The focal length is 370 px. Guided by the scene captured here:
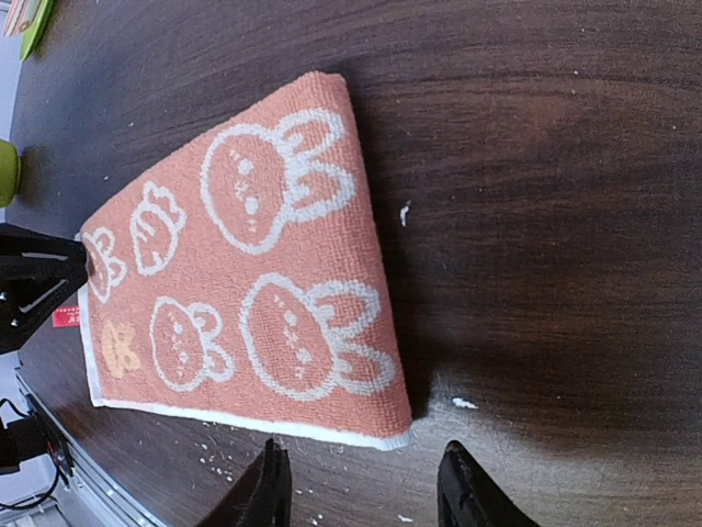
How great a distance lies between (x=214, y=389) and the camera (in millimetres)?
145

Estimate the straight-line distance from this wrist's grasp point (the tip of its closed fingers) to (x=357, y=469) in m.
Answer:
0.06

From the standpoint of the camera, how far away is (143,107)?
0.20 metres

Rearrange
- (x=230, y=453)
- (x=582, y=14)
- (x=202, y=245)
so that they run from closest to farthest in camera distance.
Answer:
(x=582, y=14) < (x=202, y=245) < (x=230, y=453)

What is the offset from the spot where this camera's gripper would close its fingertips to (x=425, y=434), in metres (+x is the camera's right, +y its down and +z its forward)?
(0.024, 0.010, 0.035)

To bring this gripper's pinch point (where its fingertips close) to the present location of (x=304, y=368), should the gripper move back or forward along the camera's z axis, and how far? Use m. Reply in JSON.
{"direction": "forward", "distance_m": 0.025}

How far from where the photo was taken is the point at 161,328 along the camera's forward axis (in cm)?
15.9

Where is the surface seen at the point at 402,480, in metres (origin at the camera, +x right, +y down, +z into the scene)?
(0.018, 0.089, 0.132)

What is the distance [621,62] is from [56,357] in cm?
51.9

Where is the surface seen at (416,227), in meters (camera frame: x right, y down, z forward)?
(0.020, -0.011, 0.124)

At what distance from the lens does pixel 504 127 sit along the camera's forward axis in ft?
0.35

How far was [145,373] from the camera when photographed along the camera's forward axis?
0.18 m

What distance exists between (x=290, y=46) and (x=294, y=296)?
108mm

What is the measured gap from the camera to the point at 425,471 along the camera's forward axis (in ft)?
0.42

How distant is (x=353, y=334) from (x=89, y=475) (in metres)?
0.46

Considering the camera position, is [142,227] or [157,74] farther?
[157,74]

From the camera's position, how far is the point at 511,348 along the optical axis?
0.11 m

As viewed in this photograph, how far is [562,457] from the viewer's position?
0.339ft

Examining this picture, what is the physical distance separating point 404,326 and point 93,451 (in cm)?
39.3

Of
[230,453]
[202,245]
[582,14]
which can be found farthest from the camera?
[230,453]

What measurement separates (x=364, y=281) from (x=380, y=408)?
0.04 meters

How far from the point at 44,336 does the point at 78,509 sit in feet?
1.06

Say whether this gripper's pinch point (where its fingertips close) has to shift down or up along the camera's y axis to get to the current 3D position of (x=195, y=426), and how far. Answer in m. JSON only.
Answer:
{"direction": "down", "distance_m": 0.043}

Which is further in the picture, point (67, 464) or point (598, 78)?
point (67, 464)

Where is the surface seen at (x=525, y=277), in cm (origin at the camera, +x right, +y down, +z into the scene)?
(5.3, 0.5, 10.8)

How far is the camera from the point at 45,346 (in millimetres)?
344

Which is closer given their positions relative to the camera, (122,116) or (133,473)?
(122,116)
